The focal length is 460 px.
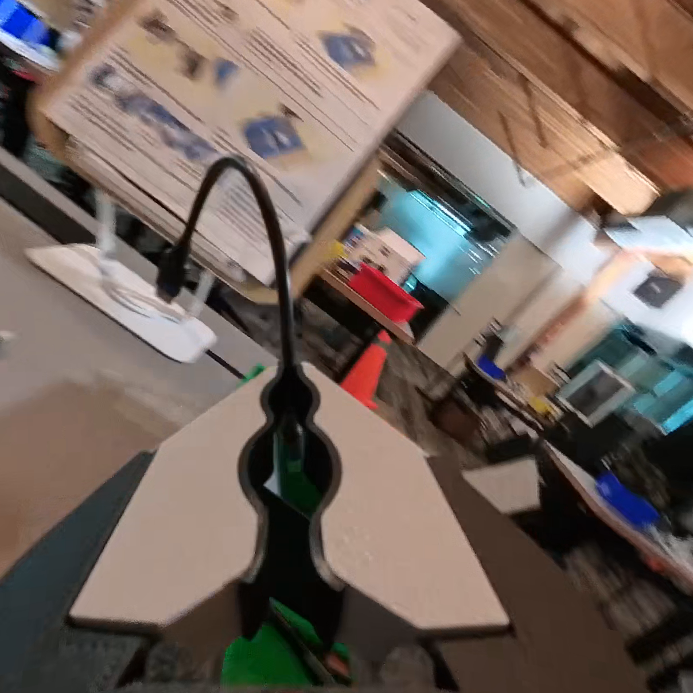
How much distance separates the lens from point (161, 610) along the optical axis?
0.058 meters

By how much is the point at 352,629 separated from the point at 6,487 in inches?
11.46

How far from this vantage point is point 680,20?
13.009ft

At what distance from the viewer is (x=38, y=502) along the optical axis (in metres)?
0.263

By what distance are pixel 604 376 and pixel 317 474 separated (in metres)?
3.125

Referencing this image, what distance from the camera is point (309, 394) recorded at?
11.7 cm

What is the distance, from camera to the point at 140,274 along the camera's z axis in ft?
2.300

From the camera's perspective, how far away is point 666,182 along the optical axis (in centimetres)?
534.5

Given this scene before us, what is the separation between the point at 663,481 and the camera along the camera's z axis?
2866mm

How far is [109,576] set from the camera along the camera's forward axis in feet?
0.202

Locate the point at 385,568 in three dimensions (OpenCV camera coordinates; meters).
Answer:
(0.005, 0.035, 0.069)

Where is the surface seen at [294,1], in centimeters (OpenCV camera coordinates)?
(-6.9, -38.6, 58.1)

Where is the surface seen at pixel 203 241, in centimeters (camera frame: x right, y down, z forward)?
(-15.7, -10.7, 49.1)

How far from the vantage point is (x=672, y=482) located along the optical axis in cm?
286.7

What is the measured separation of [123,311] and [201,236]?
0.156m
